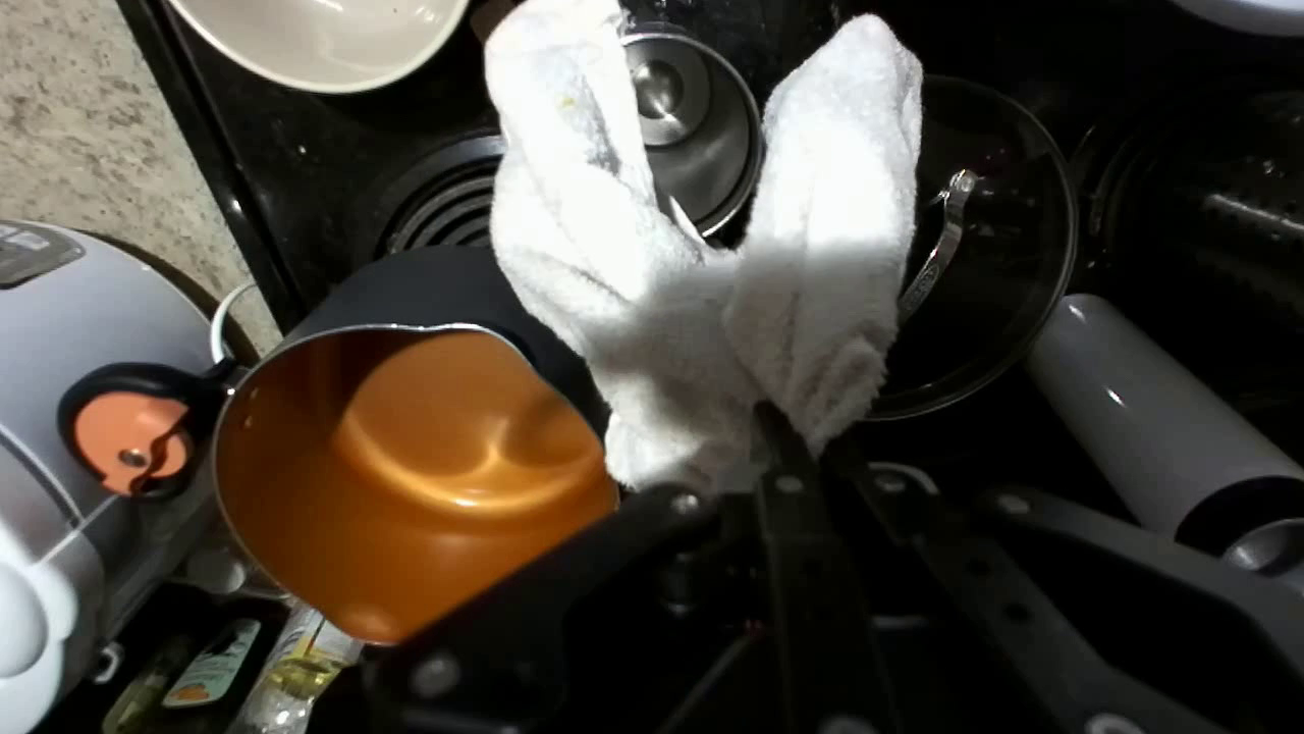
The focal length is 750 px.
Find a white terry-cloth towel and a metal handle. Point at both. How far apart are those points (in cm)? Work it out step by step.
White terry-cloth towel: at (708, 332), depth ≈ 16.5 cm
Metal handle: at (953, 195), depth ≈ 43.4 cm
Offset in the image plane ≈ 18.5 cm
Depth offset = 43.4 - 16.5 = 26.9 cm
Straight-line distance = √(offset in the image plane² + depth offset²) = √(18.5² + 26.9²) = 32.6 cm
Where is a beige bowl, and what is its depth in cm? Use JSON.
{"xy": [332, 47], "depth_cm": 39.3}
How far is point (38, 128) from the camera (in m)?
0.496
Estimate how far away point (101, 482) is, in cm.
37.8
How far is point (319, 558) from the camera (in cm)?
47.7
